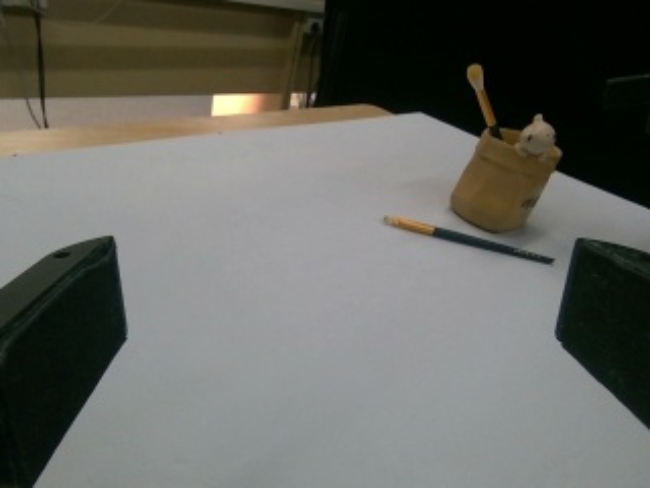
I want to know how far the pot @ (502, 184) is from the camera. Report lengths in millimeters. 395 mm
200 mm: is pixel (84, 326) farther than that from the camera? no
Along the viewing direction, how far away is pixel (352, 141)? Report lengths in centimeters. 54.8 cm
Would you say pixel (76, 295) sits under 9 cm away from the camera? yes
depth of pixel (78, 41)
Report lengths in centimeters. 132.1 cm
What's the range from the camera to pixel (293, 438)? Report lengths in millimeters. 193 mm
